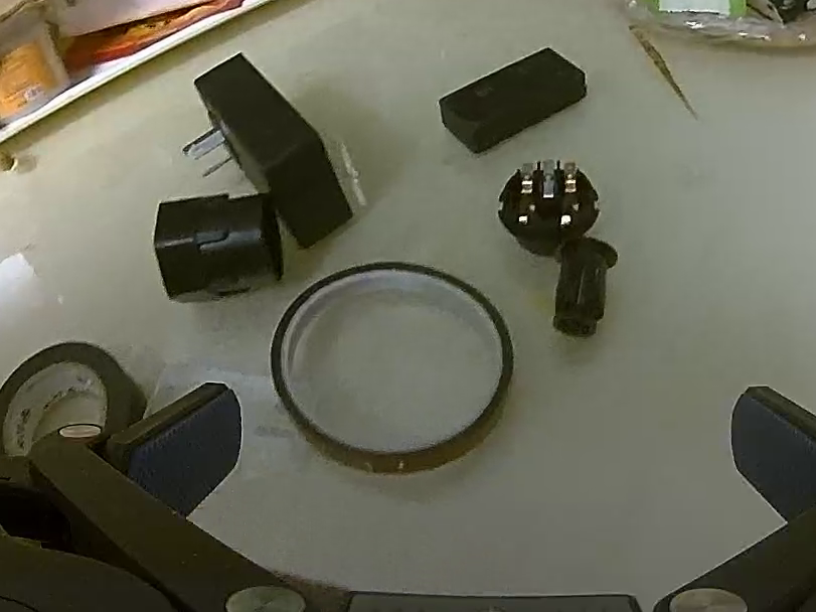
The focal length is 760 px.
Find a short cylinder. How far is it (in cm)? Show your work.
Location: (583, 287)
Edges: (571, 336), (592, 239)
Apparent size = sqrt((592 - 571)**2 + (336 - 239)**2) = 99 px
Actual size ~ 3.8 cm
Distance = focal length * actual size / apparent size = 760 * 3.8 / 99 = 29.2 cm
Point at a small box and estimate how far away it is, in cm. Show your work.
Location: (515, 101)
Edges: (449, 131), (578, 68)
Apparent size = sqrt((578 - 449)**2 + (131 - 68)**2) = 144 px
Actual size ~ 7.3 cm
Distance = focal length * actual size / apparent size = 760 * 7.3 / 144 = 38.5 cm
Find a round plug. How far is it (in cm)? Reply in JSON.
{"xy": [550, 206], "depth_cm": 30.4}
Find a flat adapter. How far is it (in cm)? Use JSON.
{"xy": [279, 151], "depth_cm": 29.2}
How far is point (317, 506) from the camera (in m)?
0.25
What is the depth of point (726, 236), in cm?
31.2
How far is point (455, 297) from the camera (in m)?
0.30
